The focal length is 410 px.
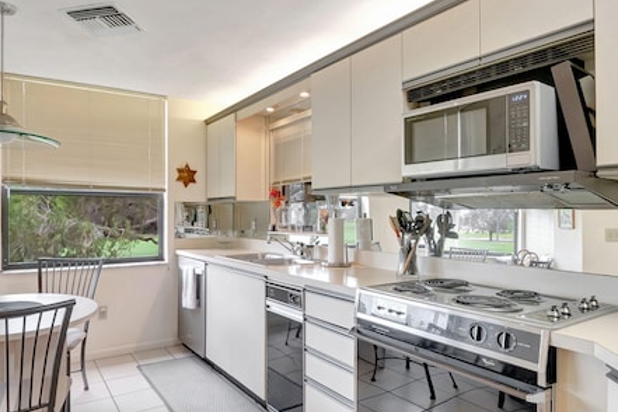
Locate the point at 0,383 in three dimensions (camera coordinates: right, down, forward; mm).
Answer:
(-1527, 879, 1833)

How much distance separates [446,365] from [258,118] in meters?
2.76

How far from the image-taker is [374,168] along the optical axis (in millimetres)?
2371

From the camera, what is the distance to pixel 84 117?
3.50m

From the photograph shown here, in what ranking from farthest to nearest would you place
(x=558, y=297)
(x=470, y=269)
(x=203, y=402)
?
(x=203, y=402), (x=470, y=269), (x=558, y=297)

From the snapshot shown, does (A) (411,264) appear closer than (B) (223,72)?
Yes

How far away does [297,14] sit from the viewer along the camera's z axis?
2.43 metres

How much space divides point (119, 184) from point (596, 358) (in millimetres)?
3610

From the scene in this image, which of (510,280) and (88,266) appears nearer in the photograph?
(510,280)

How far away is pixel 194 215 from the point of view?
165 inches

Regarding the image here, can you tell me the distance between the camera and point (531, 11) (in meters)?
1.75

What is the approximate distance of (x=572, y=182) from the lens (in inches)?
62.6

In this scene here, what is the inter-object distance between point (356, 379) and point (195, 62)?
2.48 metres

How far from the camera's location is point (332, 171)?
2658 mm

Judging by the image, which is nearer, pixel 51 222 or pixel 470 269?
pixel 470 269

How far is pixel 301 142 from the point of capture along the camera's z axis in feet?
11.2

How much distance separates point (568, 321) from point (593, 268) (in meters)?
0.50

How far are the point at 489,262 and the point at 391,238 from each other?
0.62m

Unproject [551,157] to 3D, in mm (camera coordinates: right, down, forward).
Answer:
(918, -185, 1697)

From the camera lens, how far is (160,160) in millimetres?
3937

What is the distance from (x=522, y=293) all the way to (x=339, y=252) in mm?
1124

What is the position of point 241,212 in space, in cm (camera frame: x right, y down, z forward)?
(-72, 7, 418)

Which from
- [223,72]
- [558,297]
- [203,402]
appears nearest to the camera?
[558,297]
